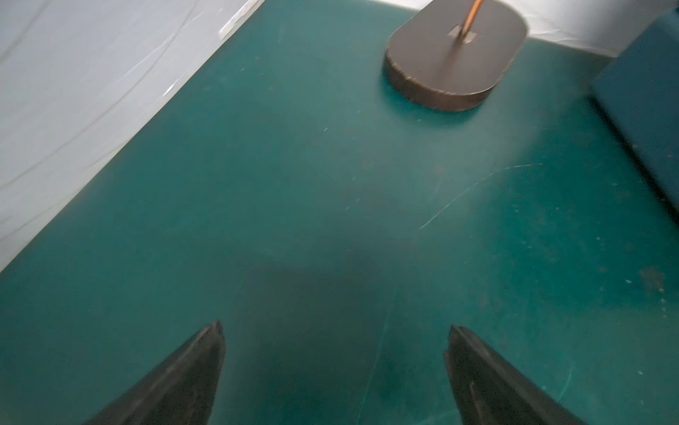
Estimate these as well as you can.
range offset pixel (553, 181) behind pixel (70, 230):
0.038 m.
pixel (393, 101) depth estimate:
0.234 m.
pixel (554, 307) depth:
0.150 m.
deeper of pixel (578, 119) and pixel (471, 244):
Pixel (578, 119).
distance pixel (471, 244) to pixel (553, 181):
0.101 m.
